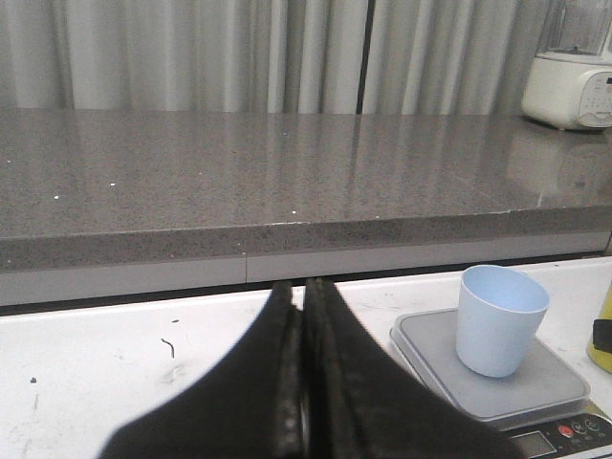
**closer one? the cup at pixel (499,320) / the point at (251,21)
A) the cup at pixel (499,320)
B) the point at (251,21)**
A

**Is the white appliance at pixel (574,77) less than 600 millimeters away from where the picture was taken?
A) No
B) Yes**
A

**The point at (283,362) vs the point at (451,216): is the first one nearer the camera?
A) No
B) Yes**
B

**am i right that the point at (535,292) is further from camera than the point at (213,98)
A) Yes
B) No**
B

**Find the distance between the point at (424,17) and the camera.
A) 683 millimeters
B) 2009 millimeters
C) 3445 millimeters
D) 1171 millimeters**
D

